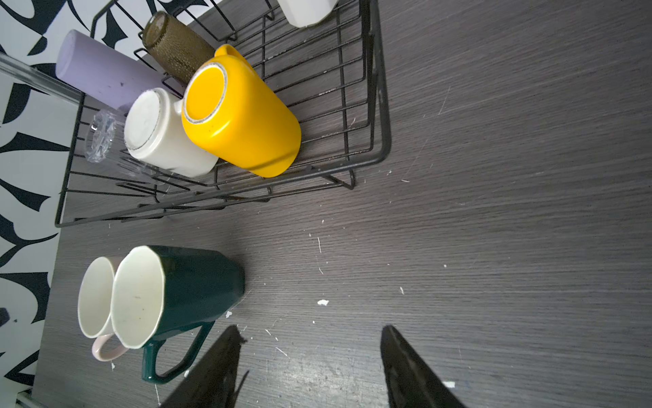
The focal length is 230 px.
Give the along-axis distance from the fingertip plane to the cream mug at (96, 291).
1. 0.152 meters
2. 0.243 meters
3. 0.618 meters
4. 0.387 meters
1. 0.152 meters
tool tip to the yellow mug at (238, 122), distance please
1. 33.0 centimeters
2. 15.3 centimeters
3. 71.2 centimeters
2. 15.3 centimeters
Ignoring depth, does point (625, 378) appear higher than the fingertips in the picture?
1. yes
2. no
2. no
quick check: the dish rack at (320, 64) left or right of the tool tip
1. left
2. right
2. right
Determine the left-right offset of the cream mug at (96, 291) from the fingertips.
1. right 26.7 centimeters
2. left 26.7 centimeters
2. left 26.7 centimeters
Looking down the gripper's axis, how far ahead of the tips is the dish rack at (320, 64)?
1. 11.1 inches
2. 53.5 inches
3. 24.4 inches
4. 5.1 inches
1. 11.1 inches
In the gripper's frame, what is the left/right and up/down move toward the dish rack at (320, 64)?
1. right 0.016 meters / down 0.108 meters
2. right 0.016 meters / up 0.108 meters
2. right 0.016 meters / up 0.108 meters
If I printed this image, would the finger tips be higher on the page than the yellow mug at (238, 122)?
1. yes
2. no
2. no
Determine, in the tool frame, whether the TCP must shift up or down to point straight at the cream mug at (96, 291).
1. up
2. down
2. down
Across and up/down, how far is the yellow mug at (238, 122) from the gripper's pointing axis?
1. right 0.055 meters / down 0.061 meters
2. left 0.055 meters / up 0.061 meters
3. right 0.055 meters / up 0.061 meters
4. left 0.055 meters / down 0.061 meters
2. left 0.055 meters / up 0.061 meters
